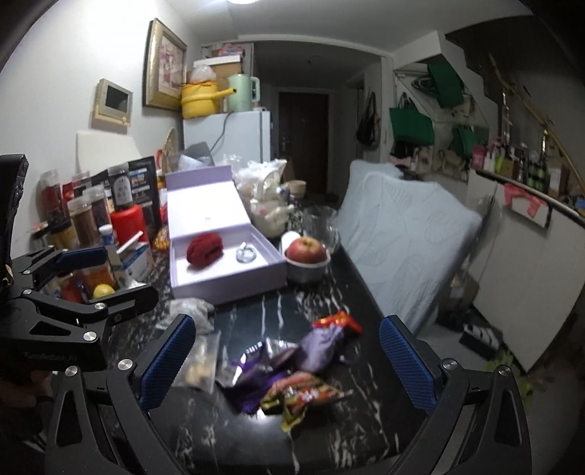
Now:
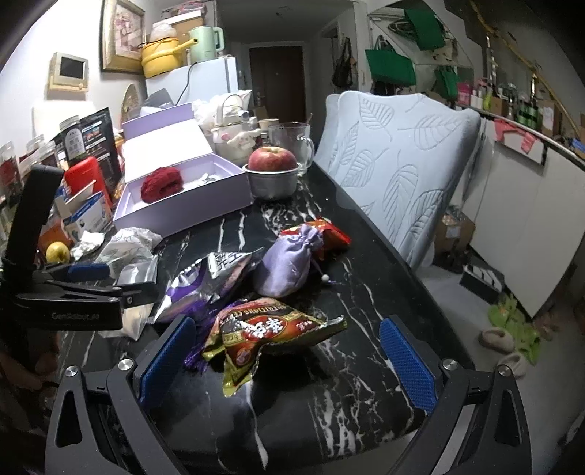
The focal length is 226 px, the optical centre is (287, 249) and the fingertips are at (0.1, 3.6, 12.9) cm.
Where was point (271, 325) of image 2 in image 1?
[313, 394]
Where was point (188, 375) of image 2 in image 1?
[248, 417]
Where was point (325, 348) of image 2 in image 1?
[338, 404]
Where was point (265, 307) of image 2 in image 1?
[308, 381]
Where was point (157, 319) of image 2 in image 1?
[233, 384]
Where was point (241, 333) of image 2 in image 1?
[296, 397]
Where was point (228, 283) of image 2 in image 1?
[280, 361]
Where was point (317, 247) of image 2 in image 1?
[340, 339]
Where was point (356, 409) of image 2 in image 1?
[353, 441]
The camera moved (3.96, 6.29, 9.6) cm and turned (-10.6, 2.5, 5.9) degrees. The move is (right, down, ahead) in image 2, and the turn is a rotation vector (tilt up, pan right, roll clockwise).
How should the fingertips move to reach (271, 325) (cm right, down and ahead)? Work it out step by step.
In image 1: (313, 394)
Lens distortion: too large to triangulate
Depth ≈ 12.4 cm
Right of the camera ≈ -0.9 cm
Down from the camera ≈ 4.4 cm
Offset = (right, down, depth) − fingertips = (-0.9, 4.4, 12.4) − (0.1, 3.6, 12.9) = (-1.0, 0.8, -0.5) cm
Between the fingers? yes
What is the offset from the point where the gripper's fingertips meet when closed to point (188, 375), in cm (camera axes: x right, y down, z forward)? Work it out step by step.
In image 1: (248, 417)
Lens distortion: too large to triangulate
Depth ≈ 14.6 cm
Right of the camera ≈ -7.9 cm
Down from the camera ≈ 9.9 cm
Offset = (right, down, depth) − fingertips = (-7.9, 9.9, 14.6) − (0.1, 3.6, 12.9) = (-8.0, 6.3, 1.7) cm
Between the fingers? no
